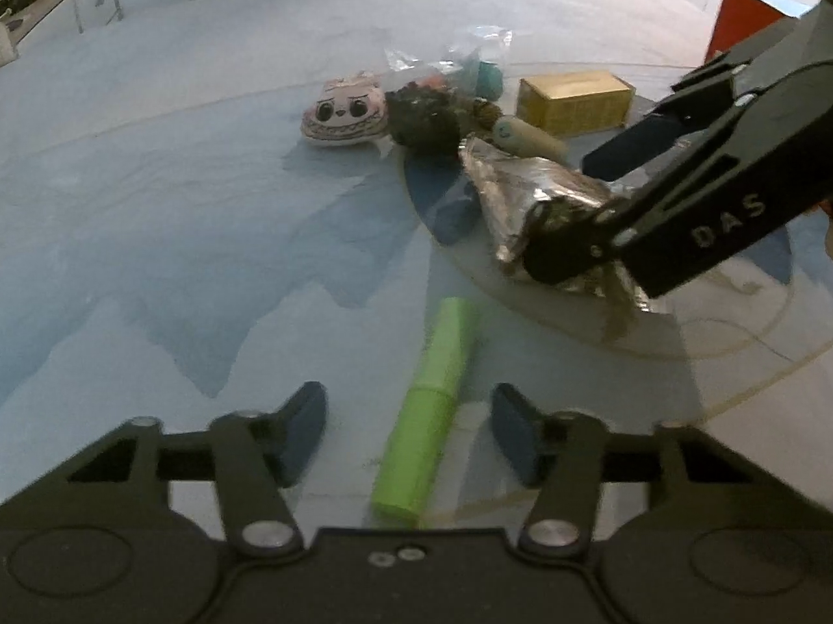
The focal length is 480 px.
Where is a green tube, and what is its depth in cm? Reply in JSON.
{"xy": [428, 420], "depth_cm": 13.7}
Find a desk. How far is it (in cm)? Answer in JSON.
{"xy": [130, 202], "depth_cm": 18.7}
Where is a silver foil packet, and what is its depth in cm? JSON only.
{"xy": [544, 202], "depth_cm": 16.7}
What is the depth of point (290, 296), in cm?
16.8
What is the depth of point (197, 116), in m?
0.24
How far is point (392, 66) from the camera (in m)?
0.32
